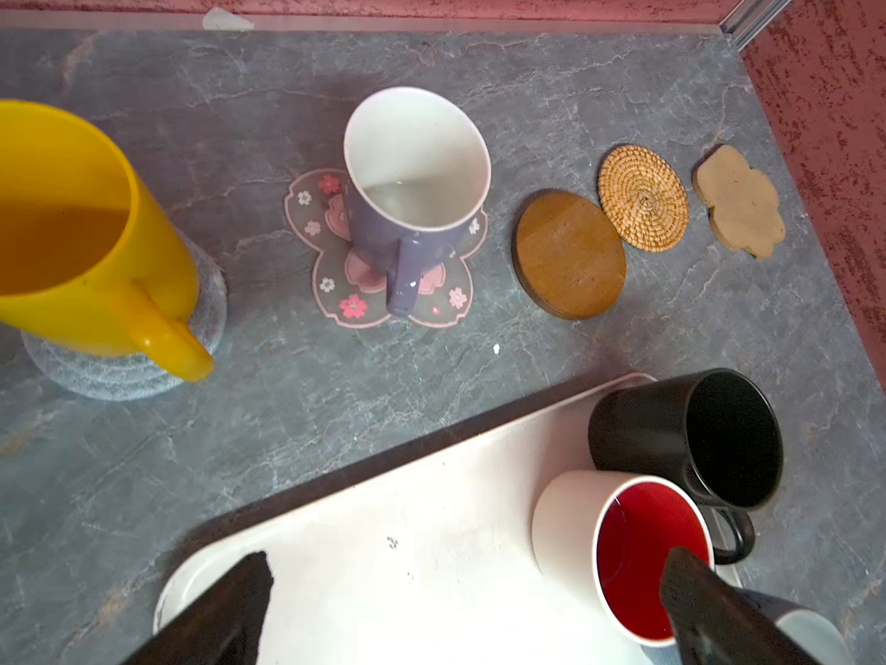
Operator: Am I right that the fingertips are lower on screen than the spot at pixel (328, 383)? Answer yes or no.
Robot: Yes.
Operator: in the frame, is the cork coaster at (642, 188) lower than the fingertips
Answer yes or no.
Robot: No.
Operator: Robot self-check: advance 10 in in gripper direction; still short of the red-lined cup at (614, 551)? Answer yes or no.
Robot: no
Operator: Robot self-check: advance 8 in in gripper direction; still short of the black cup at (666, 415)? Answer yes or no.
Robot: no
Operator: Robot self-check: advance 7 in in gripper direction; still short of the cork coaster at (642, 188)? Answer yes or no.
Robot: yes
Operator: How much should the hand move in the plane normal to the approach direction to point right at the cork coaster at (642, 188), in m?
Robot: Aligning the claw with the cork coaster at (642, 188) in gripper coordinates takes 0.177 m right and 0.038 m up.
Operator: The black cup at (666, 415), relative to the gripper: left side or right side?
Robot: Right, no doubt.
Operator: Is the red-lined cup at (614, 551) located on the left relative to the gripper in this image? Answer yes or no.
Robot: no
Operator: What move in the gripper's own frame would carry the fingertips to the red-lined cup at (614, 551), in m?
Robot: Move the gripper 0.111 m right, 0.174 m down and 0.138 m forward.
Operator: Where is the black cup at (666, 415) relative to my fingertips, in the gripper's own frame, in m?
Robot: The TCP reaches the black cup at (666, 415) after a tool-frame translation of 0.126 m right, 0.063 m down and 0.144 m forward.
